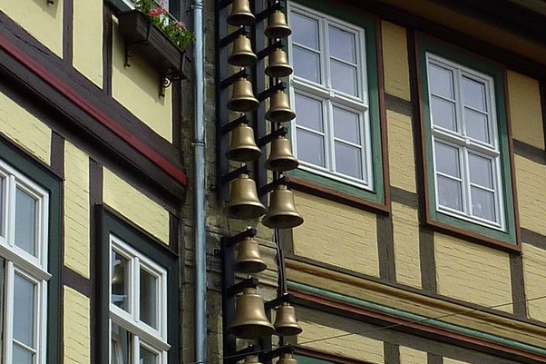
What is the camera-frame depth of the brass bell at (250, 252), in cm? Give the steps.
Edges: (248, 235), (248, 274)
Real span parallel to the image plane ~ 27.2 cm
Span in the image = 274 - 235 = 39 px
Focal length ~ 1820 px
Distance = focal length * real span / span in the image = 1820 * 27.2 / 39 = 1269.3 cm
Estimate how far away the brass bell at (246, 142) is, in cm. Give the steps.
Edges: (243, 122), (243, 163)
Real span parallel to the image plane ~ 29.4 cm
Span in the image = 163 - 122 = 41 px
Distance = focal length * real span / span in the image = 1820 * 29.4 / 41 = 1305.1 cm
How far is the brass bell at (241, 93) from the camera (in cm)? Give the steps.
Edges: (243, 77), (243, 112)
Real span parallel to the image plane ~ 25.6 cm
Span in the image = 112 - 77 = 35 px
Distance = focal length * real span / span in the image = 1820 * 25.6 / 35 = 1331.2 cm
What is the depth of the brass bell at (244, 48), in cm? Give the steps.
Edges: (242, 32), (242, 67)
Real span parallel to the image plane ~ 25.7 cm
Span in the image = 67 - 32 = 35 px
Distance = focal length * real span / span in the image = 1820 * 25.7 / 35 = 1336.4 cm
